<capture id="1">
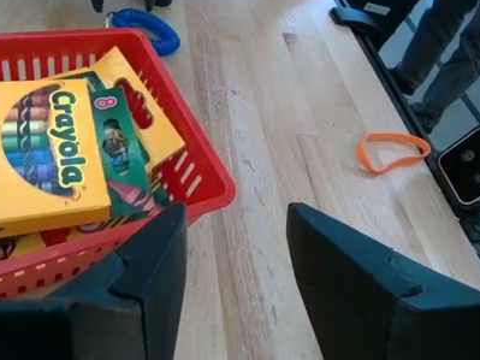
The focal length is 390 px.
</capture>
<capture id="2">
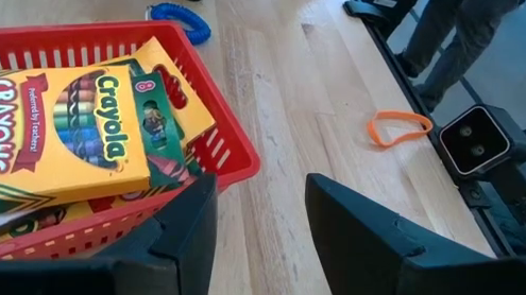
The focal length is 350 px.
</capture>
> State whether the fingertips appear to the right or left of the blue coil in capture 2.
right
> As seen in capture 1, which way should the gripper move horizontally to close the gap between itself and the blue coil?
left
